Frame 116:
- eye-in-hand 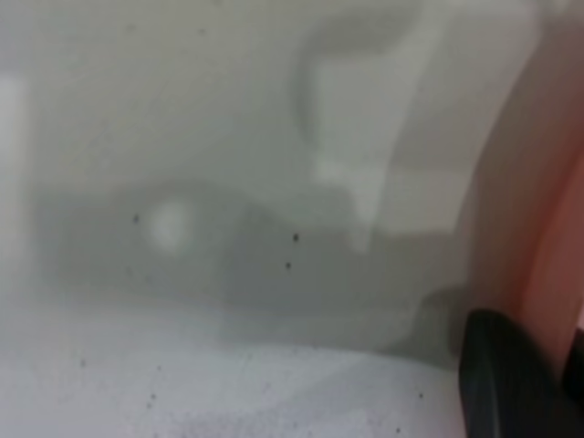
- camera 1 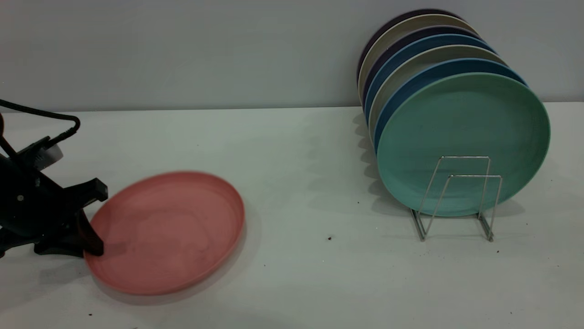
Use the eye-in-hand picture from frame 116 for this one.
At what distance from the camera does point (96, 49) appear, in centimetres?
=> 9.2
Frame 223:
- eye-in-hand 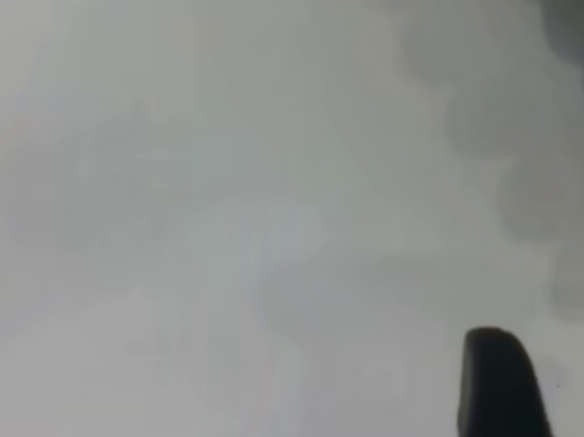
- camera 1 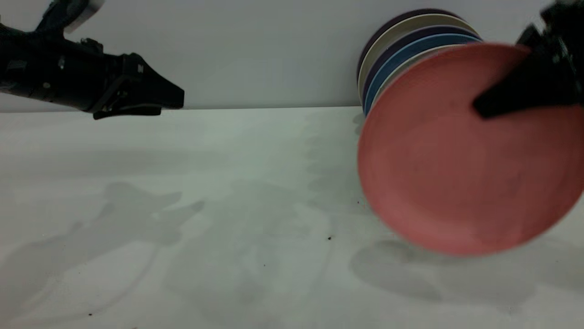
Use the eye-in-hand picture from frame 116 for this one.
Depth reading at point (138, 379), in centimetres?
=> 11.1
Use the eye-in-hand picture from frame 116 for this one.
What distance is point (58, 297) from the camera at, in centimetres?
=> 10.2
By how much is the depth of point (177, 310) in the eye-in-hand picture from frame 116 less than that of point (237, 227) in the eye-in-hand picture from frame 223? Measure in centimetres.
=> 18.6
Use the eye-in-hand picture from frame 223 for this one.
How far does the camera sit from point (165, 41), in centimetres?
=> 31.4
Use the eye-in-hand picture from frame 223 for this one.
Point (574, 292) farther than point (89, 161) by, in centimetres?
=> 7.0
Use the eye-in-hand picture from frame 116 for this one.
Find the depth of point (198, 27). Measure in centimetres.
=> 9.5
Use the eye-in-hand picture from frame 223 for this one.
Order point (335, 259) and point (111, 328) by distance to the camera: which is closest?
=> point (111, 328)
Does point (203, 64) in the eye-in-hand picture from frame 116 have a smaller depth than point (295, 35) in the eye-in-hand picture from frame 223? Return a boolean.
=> true
